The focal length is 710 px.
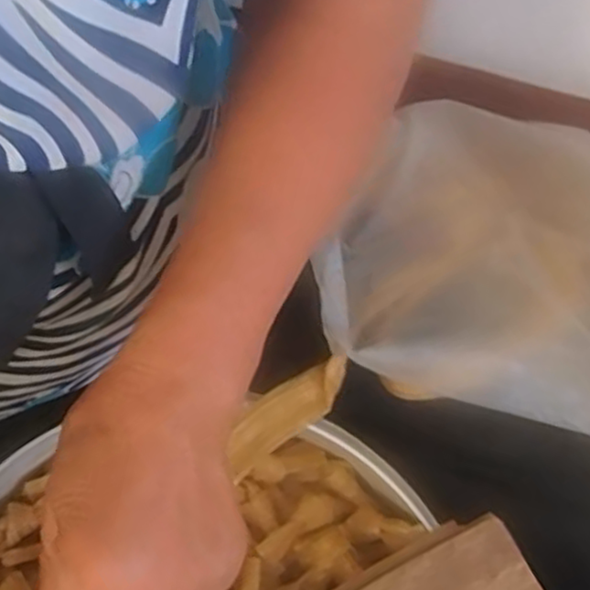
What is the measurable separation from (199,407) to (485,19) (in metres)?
0.35

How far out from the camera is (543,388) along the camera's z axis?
1.230 feet

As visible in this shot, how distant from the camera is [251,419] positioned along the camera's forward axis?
354 mm

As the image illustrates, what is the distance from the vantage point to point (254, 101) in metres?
0.29

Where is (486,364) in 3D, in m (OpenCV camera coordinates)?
(0.097, 0.037, 0.369)

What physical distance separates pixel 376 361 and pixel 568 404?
0.10 m

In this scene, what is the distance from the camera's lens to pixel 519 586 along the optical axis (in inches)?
13.32

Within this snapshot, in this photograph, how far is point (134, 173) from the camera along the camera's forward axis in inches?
11.58

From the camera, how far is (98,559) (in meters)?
0.23

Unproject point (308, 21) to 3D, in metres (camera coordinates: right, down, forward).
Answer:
(0.004, -0.102, 0.279)

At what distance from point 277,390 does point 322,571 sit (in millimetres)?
99

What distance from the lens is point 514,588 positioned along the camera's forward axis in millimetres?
338

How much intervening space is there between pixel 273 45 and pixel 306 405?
182 millimetres

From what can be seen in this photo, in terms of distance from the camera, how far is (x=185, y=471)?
0.858 feet

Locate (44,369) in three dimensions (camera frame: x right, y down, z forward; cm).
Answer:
(-11.8, 3.5, 32.1)

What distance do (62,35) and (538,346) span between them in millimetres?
272

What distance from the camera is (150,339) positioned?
10.64 inches

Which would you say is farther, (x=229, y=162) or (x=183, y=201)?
(x=183, y=201)

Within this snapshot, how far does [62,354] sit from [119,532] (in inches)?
4.40
